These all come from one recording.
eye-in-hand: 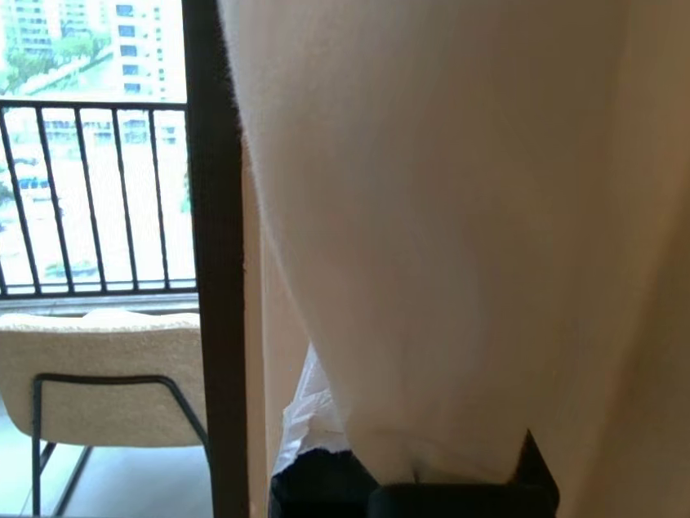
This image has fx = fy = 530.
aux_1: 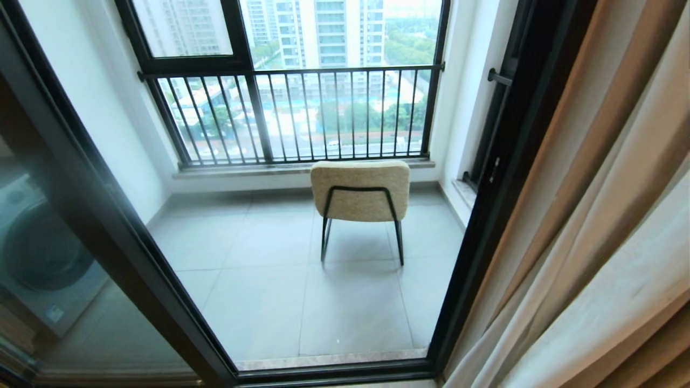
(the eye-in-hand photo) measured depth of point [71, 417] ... 4.1 feet
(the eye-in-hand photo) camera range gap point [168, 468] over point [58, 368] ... 1.9 feet
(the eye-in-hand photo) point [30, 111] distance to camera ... 5.7 feet
